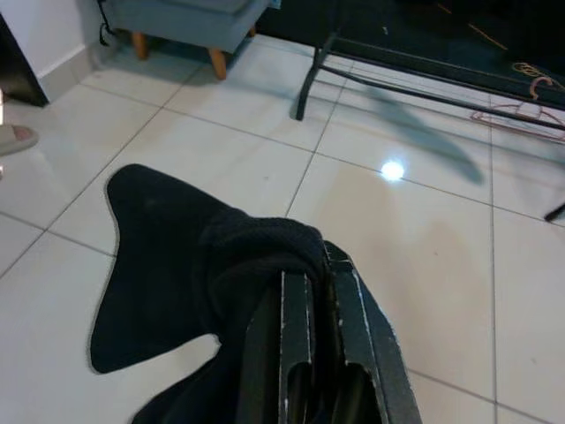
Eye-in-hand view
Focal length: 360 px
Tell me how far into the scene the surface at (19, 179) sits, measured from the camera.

Roughly 38.5 inches.

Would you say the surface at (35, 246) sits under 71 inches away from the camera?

Yes.

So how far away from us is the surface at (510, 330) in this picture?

Roughly 33.4 inches.

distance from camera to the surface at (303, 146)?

Roughly 45.5 inches.

